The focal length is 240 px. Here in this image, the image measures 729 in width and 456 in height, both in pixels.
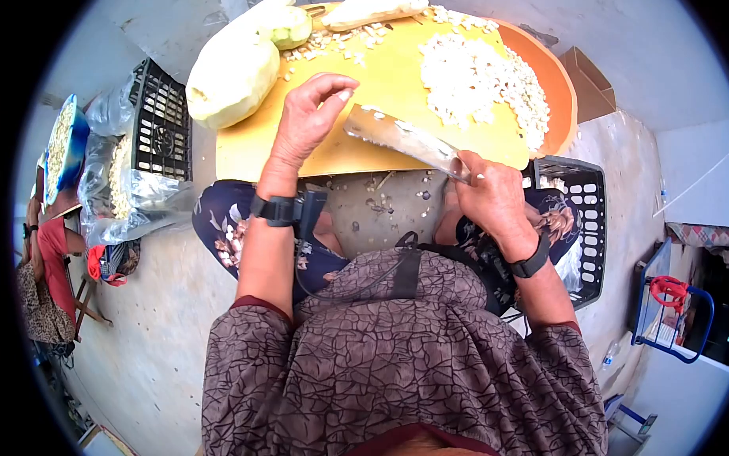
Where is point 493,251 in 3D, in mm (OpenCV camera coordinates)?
(172, 31, 292)

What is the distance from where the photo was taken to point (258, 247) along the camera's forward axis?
0.266 m

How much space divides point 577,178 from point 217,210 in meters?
1.028

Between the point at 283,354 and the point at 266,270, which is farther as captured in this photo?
the point at 266,270

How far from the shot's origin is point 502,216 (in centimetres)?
24.0

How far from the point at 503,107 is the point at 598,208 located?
54.3cm

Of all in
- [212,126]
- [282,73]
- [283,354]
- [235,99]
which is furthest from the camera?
[282,73]

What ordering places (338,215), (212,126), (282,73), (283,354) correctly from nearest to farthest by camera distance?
(283,354) < (212,126) < (282,73) < (338,215)

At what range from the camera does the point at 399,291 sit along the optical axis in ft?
1.018

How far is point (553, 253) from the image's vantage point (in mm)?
293

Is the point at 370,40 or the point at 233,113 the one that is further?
the point at 370,40

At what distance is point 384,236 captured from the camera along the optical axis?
69.8 cm

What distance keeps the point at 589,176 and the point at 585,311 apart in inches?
29.62

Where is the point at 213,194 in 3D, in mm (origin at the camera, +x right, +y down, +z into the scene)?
(-211, -48, 289)

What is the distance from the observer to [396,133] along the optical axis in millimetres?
309

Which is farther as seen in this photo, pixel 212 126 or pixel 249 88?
pixel 212 126

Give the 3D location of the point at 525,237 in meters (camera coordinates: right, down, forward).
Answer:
(0.185, 0.010, 0.237)

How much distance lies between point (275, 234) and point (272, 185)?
0.188 ft

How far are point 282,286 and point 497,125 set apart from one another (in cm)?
46.5

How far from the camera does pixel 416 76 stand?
0.373 metres

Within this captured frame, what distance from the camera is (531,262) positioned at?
0.233 meters

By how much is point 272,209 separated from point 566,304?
0.396 meters

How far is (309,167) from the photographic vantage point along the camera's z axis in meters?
0.374
